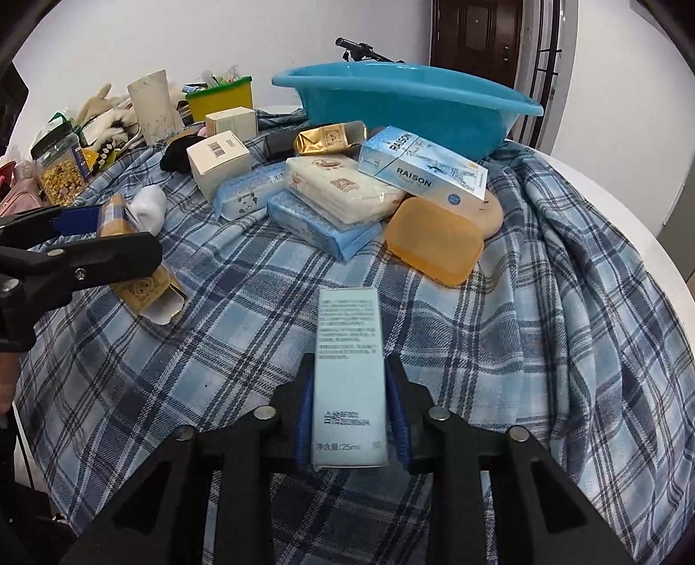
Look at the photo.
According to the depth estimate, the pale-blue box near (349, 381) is 9.6 centimetres from the camera.
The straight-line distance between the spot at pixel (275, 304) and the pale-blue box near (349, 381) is 7.6 centimetres.
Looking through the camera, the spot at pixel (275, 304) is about 15.4 centimetres away.
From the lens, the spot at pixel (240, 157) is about 21.3 centimetres away.
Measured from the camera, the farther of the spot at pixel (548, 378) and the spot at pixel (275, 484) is the spot at pixel (548, 378).
